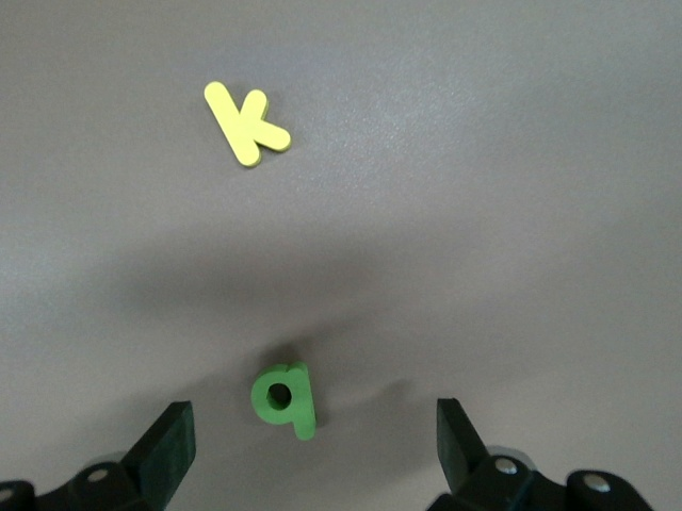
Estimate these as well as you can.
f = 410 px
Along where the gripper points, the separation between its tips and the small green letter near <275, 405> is 1 cm.
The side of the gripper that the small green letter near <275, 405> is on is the left.
